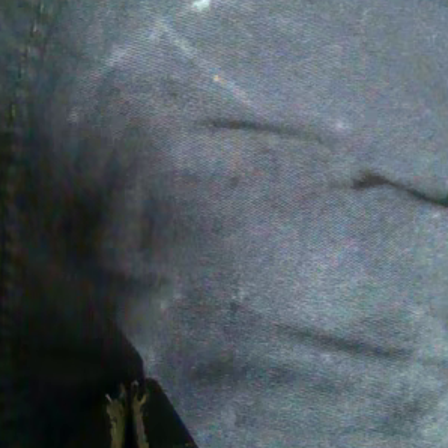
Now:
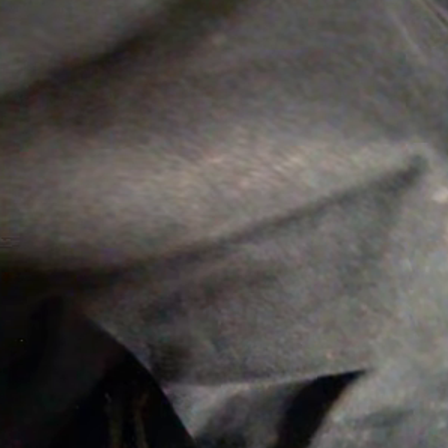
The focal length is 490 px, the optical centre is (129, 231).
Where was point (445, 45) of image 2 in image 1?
out of view
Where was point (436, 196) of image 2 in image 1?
out of view
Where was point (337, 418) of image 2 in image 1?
out of view
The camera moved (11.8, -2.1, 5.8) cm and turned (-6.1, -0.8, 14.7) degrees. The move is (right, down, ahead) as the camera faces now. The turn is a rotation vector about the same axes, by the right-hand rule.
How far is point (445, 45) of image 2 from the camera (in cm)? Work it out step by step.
Same point in image 1: out of view, so can't triangulate
Depth by eye ≈ 16.0 cm
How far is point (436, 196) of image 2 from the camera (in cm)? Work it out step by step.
Same point in image 1: out of view, so can't triangulate
Depth by eye ≈ 14.8 cm
